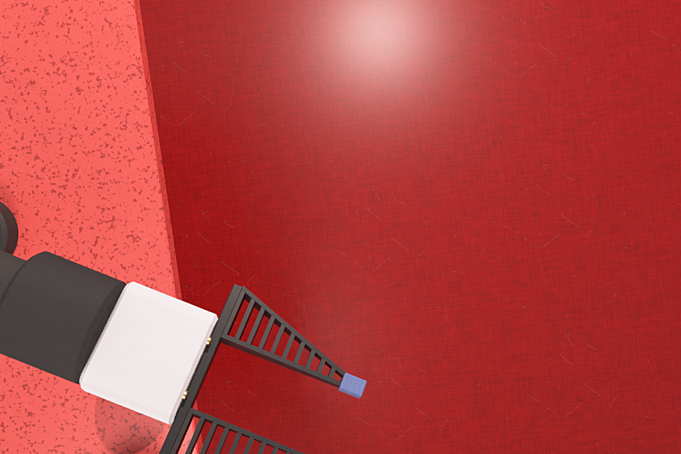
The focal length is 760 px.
Given 300 cm, is the surface at x=497, y=164 nearer the camera than that?
=> Yes.
How much more remote from the camera is the surface at x=2, y=233 than the surface at x=359, y=381?
=> Roughly 31.3 cm.
Checking: how far is the surface at x=152, y=349 from my camera right now?
=> Roughly 44.1 cm.
Could you tell me how far apart the surface at x=167, y=288 and the surface at x=359, y=381 really are?
=> Roughly 40.1 cm.
how far the surface at x=2, y=233 from the surface at x=208, y=395
=> Roughly 81.2 cm.
